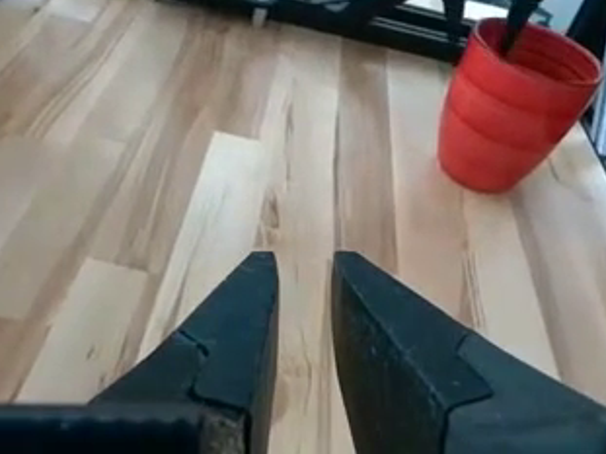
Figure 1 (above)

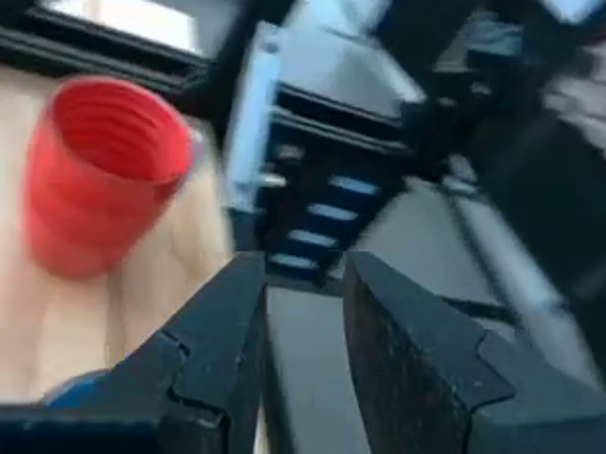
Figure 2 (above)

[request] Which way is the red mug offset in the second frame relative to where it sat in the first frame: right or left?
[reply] Left
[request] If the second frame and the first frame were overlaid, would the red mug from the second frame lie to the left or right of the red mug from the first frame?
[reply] Left
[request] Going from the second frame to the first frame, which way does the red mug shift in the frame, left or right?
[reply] Right
